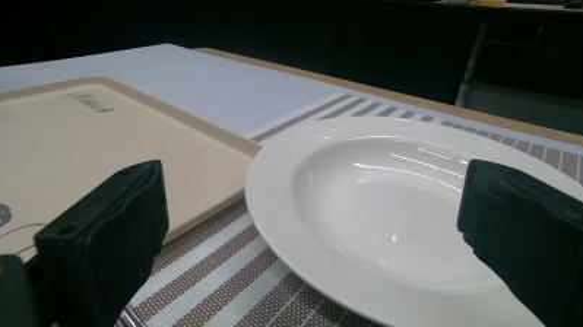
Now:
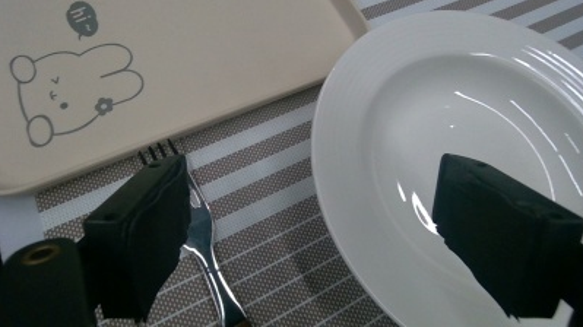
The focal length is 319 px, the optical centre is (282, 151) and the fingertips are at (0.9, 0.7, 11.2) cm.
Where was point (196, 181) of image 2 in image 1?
[140, 318]
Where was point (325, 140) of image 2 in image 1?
[267, 219]
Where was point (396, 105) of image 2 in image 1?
[316, 187]
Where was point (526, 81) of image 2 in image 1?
[403, 144]
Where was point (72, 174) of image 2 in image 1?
out of view
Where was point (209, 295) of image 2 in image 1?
out of view
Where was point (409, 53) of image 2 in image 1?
[306, 148]
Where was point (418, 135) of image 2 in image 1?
[348, 203]
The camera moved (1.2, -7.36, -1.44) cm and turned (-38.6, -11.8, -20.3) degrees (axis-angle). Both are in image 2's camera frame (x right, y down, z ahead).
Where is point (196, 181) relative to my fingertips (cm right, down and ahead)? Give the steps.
Same point in image 1: (140, 318)
Lens distortion: small
Without the rotation = (140, 318) rotated by (38.6, 11.8, 20.3) degrees = (213, 49)
Parallax in y = 49 - 181 = -132 px
Pixels from centre = 49 - 151 = -102 px
Depth = (focal length * move down - pixels from centre * move ahead) / parallax = (319 * (-7.36) - (-102) * (-1.44)) / (-132) = (-2347.84 - 146.88) / (-132) = -2494.72 / (-132) = 18.9 cm
Right of the camera = (x - centre x) * depth / focal length = (196 - 282) * 18.9 / 319 = -5.1 cm
Down from the camera = (y - centre y) * depth / focal length = (181 - 151) * 18.9 / 319 = 1.8 cm
Offset = (right, down, depth) - fingertips = (-5.1, 1.8, 18.9) - (0.9, 0.7, 11.2) = (-6.0, 1.1, 7.7) cm
Between the fingers? no
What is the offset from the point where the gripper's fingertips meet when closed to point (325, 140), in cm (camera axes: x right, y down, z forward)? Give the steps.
Same point in image 1: (267, 219)
Lens distortion: small
Without the rotation = (267, 219) rotated by (38.6, 11.8, 20.3) degrees = (353, -2)
Parallax in y = -2 - 140 = -142 px
Pixels from centre = -2 - 151 = -153 px
Depth = (focal length * move down - pixels from centre * move ahead) / parallax = (319 * (-7.36) - (-153) * (-1.44)) / (-142) = (-2347.84 - 220.32) / (-142) = -2568.16 / (-142) = 18.1 cm
Right of the camera = (x - centre x) * depth / focal length = (325 - 282) * 18.1 / 319 = 2.4 cm
Down from the camera = (y - centre y) * depth / focal length = (140 - 151) * 18.1 / 319 = -0.6 cm
Offset = (right, down, depth) - fingertips = (2.4, -0.6, 18.1) - (0.9, 0.7, 11.2) = (1.5, -1.3, 6.9) cm
Between the fingers? no
